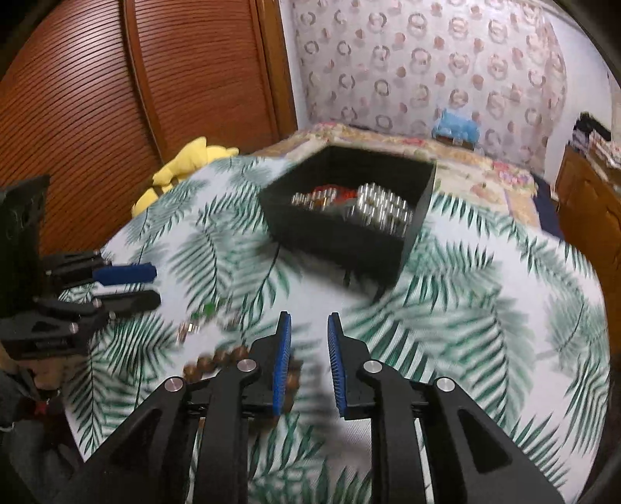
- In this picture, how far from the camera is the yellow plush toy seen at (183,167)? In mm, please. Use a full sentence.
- The yellow plush toy seen at (183,167) lies at roughly 616 mm from the camera.
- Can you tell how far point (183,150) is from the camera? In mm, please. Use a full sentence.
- In camera coordinates, point (183,150) has a depth of 623 mm.
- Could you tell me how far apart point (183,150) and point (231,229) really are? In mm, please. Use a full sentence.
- The distance separating point (183,150) and point (231,229) is roughly 571 mm.
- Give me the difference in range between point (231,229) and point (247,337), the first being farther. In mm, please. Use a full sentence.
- Point (231,229) sits deeper in the scene than point (247,337), by 94 mm.
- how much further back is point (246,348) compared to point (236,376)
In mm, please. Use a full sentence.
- Point (246,348) sits deeper in the scene than point (236,376), by 82 mm.
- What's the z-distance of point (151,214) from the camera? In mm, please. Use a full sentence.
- Measured from the camera, point (151,214) is 333 mm away.
